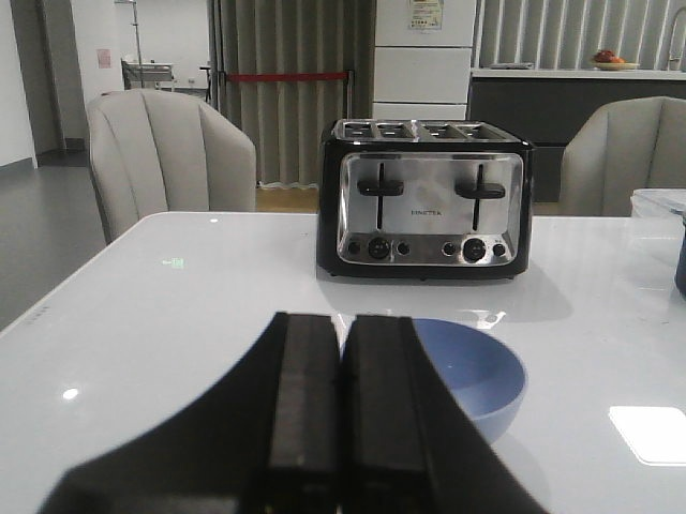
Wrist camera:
Going by depth from the camera, is pixel (553,339) the nearer one relative to pixel (98,108)? Yes or no?
yes
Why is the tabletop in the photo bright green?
The tabletop isn't green; it is white.
Depth to the blue bowl seen at (482,375), please.
420 mm
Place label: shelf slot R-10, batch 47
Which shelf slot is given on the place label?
Slot R-10
Relative to the camera, is pixel (667,424) farther off than pixel (285,473)? Yes or no?
yes
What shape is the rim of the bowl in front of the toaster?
The rim is round.
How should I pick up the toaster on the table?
Make sure it is unplugged and cool, then support it from both sides.
